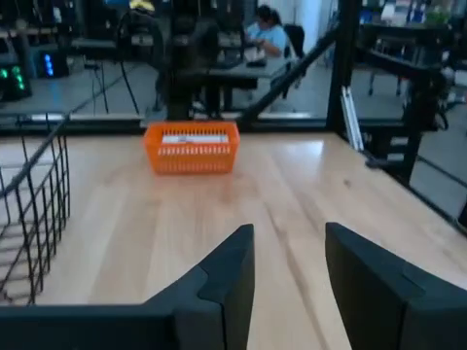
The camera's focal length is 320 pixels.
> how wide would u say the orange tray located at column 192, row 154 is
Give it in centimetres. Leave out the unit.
14.3
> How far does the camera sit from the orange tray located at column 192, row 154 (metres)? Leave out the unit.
0.498
